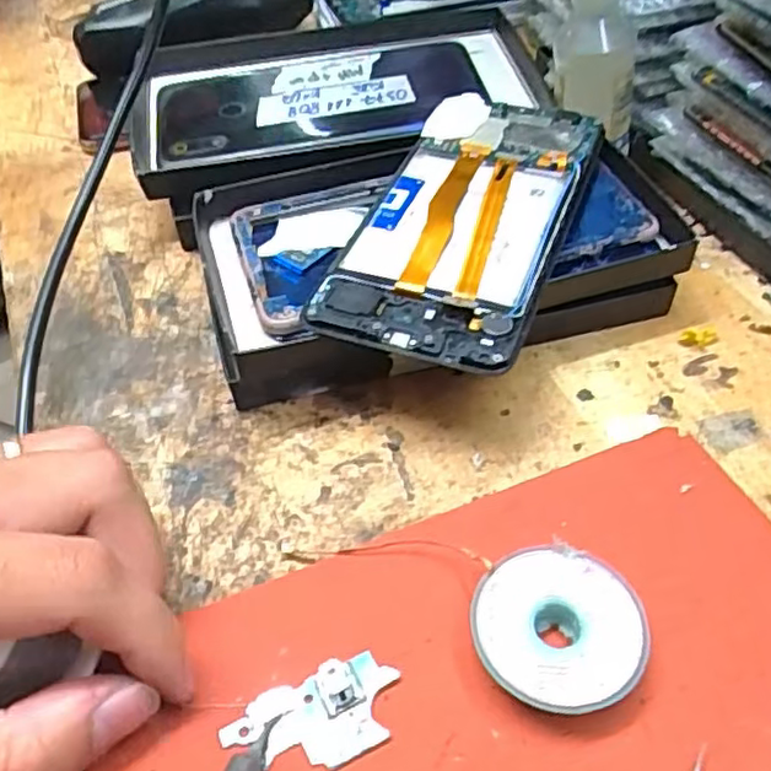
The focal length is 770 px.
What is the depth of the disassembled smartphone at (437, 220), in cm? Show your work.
Opposite edges: (503, 104), (401, 354)
Actual size across the line of sight: about 10.0 cm
Size in the image = sqrt((503 - 401)^2 + (354 - 104)^2) = 270 px
Depth = focal length * actual size / size in the image = 770 * 10.0 / 270 = 28.5 cm
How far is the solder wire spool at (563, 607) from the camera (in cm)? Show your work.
Opposite edges: (470, 628), (649, 628)
Actual size across the line of sight: about 4.8 cm
Size in the image = 649 - 470 = 179 px
Depth = focal length * actual size / size in the image = 770 * 4.8 / 179 = 20.6 cm
